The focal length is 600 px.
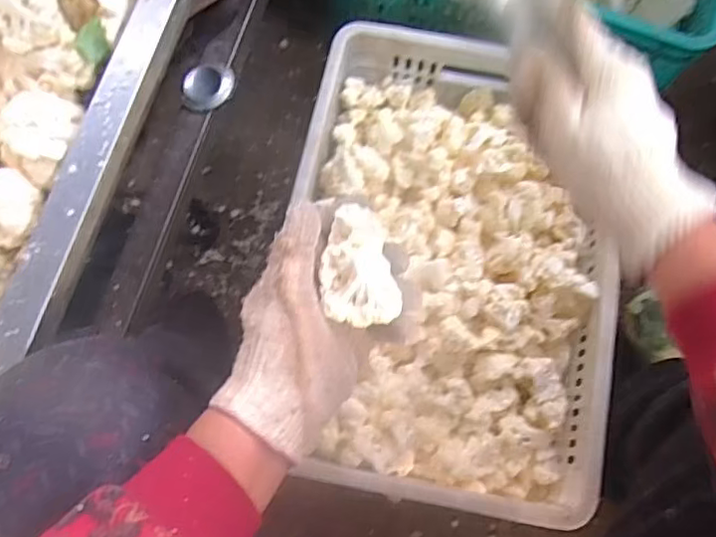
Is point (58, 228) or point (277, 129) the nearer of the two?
point (58, 228)

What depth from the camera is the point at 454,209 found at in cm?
67.5

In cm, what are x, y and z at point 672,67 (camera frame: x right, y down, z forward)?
(38.2, -24.5, 72.5)

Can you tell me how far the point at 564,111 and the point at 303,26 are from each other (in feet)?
2.540

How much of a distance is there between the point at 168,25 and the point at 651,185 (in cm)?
39.9

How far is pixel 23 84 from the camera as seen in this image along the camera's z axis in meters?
0.522

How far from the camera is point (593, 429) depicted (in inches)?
23.06

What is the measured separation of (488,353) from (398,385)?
0.358 feet

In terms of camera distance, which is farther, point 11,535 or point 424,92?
point 424,92

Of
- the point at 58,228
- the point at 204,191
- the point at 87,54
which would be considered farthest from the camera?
the point at 204,191

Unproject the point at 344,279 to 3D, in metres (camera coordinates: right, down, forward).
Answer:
(-0.009, 0.007, 0.391)

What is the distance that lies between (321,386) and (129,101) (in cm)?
28.8

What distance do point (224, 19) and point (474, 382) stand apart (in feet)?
1.701

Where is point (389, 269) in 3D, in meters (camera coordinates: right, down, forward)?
(0.021, 0.001, 0.402)

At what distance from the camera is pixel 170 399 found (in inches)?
16.12

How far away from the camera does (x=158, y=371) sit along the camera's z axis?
417mm

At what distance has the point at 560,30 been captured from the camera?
1.127ft

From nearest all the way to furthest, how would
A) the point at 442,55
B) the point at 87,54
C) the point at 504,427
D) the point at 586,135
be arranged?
1. the point at 586,135
2. the point at 87,54
3. the point at 504,427
4. the point at 442,55

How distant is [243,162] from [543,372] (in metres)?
0.563

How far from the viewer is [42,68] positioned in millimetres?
508

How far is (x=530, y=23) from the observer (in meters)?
0.369

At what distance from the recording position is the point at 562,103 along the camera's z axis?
331mm

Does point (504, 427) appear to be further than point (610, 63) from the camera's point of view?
Yes
